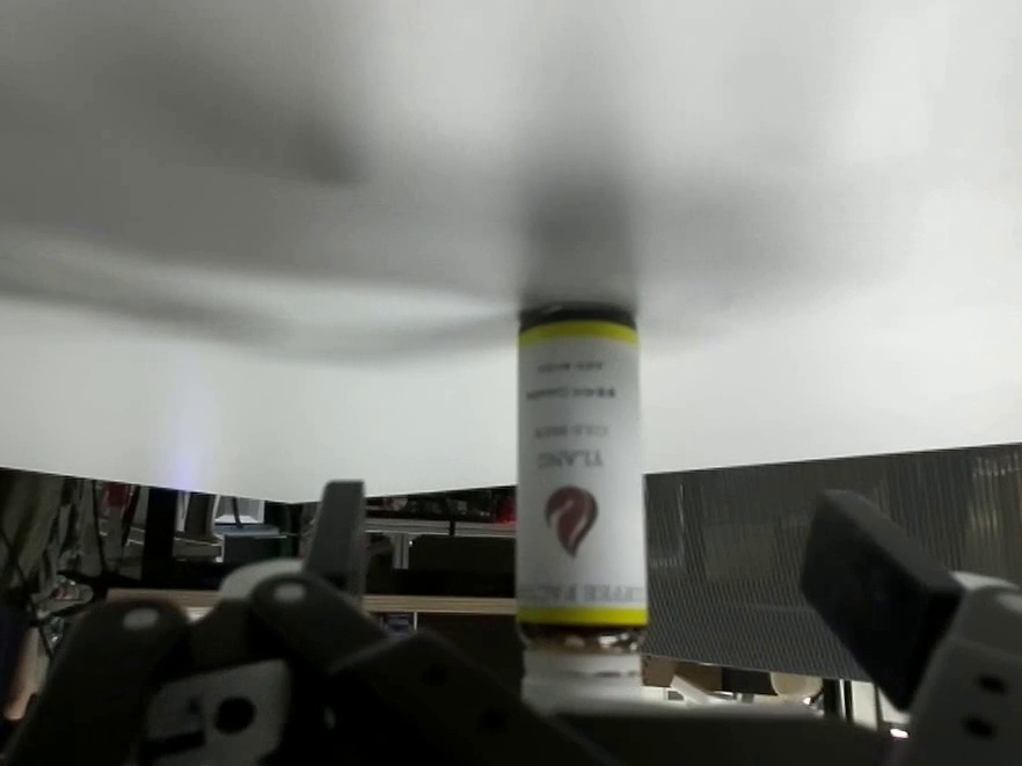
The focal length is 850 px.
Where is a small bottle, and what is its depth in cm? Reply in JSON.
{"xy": [578, 534], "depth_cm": 16.0}
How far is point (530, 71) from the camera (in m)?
0.094
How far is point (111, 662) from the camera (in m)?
0.100
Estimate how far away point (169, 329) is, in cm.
18.7
